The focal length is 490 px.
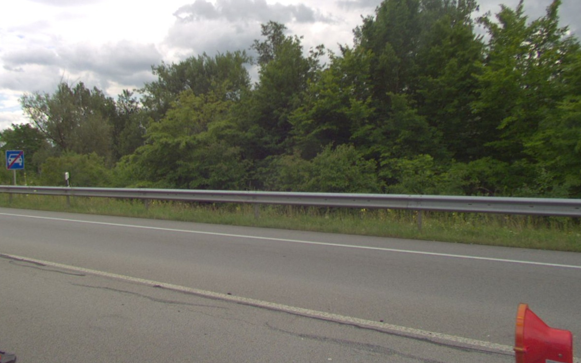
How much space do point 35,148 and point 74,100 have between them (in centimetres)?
633

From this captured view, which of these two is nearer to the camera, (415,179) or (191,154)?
(415,179)

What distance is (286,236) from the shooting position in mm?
10223

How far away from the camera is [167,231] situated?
11051mm

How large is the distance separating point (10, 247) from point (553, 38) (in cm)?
1681

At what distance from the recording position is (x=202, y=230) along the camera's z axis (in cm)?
1094

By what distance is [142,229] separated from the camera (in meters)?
11.3

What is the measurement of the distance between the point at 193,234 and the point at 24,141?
42.4 m

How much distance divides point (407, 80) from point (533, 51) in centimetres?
486

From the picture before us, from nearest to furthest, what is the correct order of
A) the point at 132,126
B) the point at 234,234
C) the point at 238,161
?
the point at 234,234 → the point at 238,161 → the point at 132,126

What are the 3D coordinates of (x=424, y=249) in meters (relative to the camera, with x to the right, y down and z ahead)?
(2.18, 1.09, 8.54)

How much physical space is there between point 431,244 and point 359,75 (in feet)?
31.6

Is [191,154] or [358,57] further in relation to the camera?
[191,154]

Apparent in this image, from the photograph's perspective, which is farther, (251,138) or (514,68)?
(251,138)

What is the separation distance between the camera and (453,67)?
1626cm

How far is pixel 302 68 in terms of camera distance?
19863mm

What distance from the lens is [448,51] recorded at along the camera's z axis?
682 inches

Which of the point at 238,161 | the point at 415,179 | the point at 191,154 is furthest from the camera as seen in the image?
the point at 238,161

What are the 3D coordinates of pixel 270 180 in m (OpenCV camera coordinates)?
(-0.76, -0.06, 18.12)

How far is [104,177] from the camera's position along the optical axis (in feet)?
68.8

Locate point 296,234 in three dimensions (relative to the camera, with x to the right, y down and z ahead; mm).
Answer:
(100, 1059, 10310)

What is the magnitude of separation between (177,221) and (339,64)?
8.20m

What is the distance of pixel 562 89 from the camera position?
1458 cm
